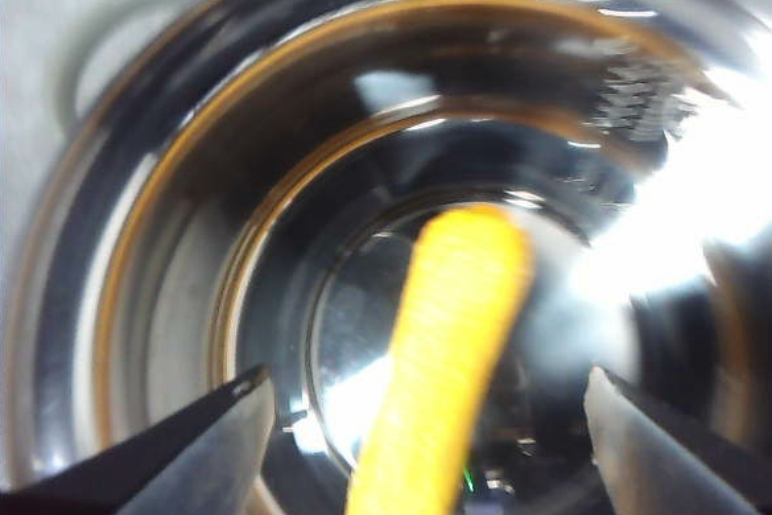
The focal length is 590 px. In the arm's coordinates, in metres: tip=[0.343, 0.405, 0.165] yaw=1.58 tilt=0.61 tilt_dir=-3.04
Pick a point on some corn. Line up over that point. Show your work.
Corn: pixel (440, 387)
Where the gripper would land: (437, 388)
Offset right in the image ≈ 0.000 m
Offset up in the image ≈ 0.000 m
Image right, in the arm's axes = (cos(yaw), sin(yaw)) = (cos(1.58), sin(1.58)) = (-0.009, 1.000)
Image up, in the arm's axes = (-sin(yaw), cos(yaw)) = (-1.000, -0.009)
Move = offset right × image right + offset up × image up = 0.000 × (-0.009, 1.000) + 0.000 × (-1.000, -0.009) = (0.000, 0.000) m
Goal = tip + move = (0.343, 0.405) + (0.000, 0.000) = (0.343, 0.405) m
Distance to move = √(0.000² + 0.000²) = 0.000 m
Already lined up (within 0.02 m)? 0.000 < 0.02, so yes
